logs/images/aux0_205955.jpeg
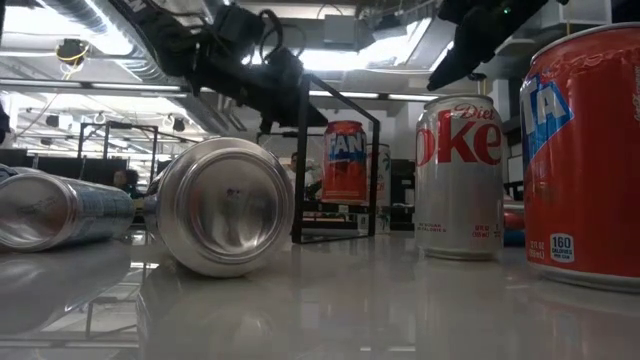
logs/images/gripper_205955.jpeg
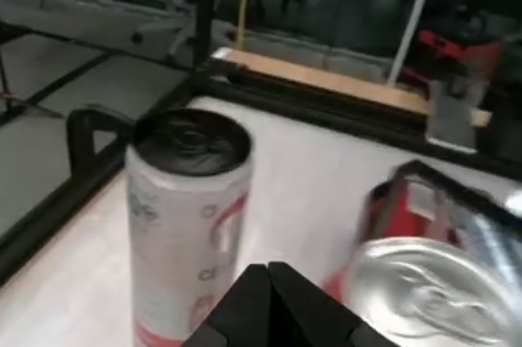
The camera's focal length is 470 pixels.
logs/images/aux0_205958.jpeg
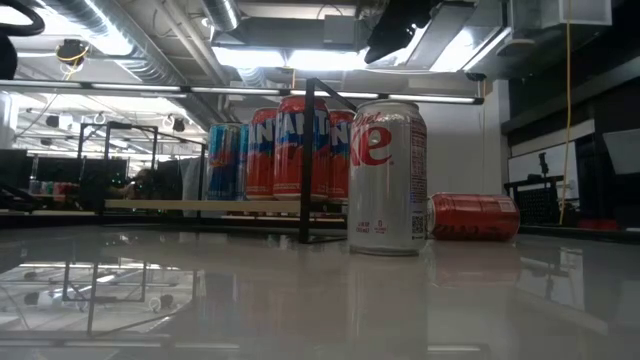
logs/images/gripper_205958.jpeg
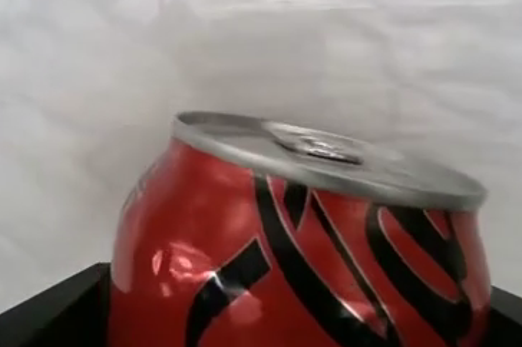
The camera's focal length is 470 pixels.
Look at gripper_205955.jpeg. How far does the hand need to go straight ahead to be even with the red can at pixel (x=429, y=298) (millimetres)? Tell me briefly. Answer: 14 millimetres in the pointing direction.
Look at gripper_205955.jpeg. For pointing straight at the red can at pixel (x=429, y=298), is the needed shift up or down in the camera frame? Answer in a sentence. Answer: Shift down.
